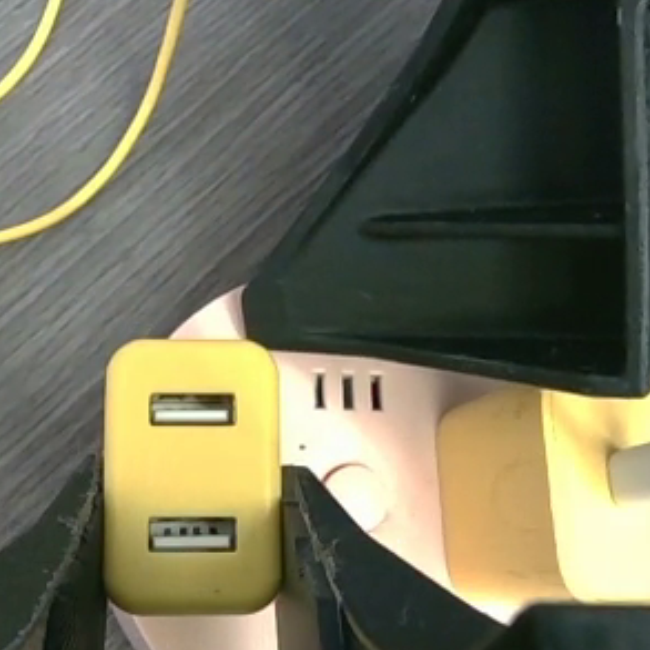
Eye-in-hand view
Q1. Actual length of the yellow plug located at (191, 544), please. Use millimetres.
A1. Around 39 mm.

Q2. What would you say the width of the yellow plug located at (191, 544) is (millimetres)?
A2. Around 25 mm.

